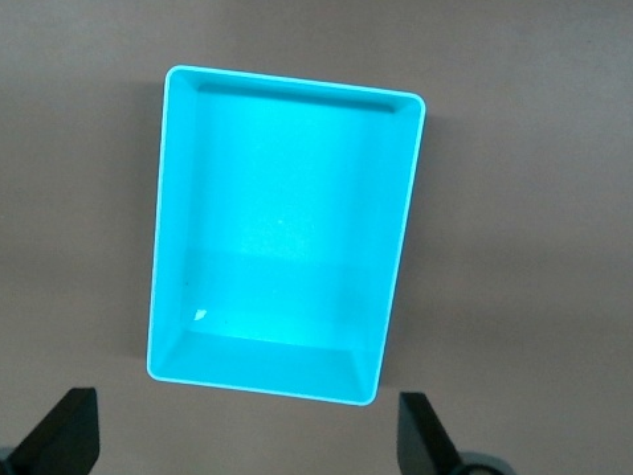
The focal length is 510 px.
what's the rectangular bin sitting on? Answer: a plain flat surface
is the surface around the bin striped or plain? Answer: plain
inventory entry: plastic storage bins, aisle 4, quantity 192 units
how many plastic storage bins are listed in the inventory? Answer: 192 units
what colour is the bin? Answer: the bin is bright blue.
If you measured straight from the surface at (x=197, y=429) to the bin at (x=284, y=248) with a ruler, what would you get (centimetres)? Answer: around 26.7 centimetres
